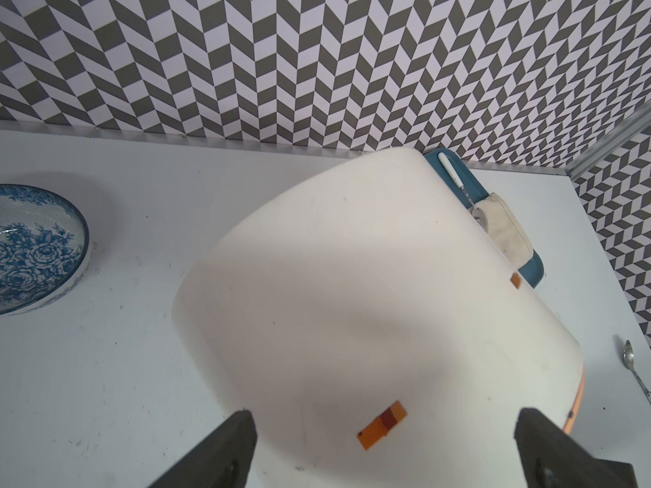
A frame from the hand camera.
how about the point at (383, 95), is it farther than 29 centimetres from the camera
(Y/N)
Y
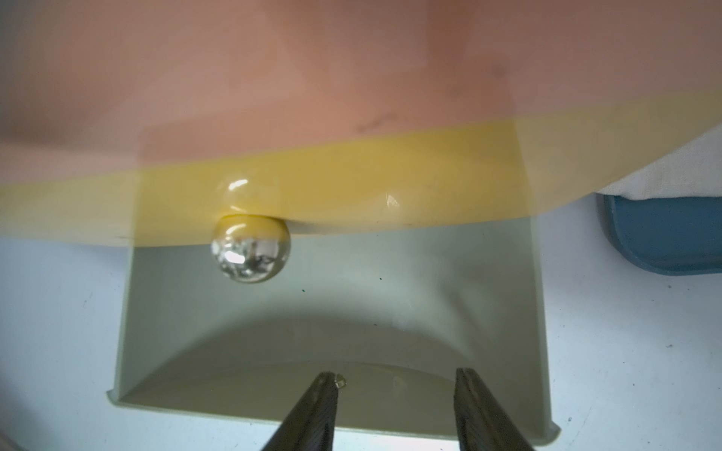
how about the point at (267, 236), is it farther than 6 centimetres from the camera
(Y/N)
Y
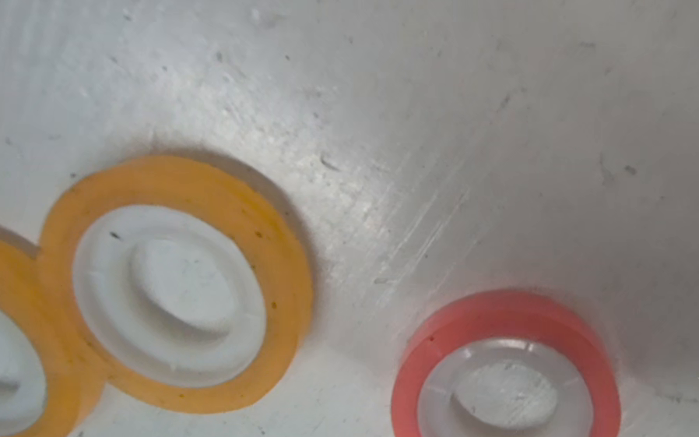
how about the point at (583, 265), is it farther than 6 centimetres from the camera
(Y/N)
Y
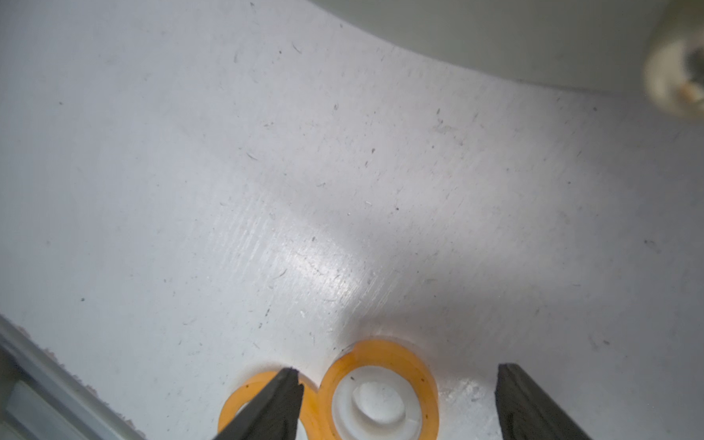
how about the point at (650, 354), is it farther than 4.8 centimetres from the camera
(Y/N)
Y
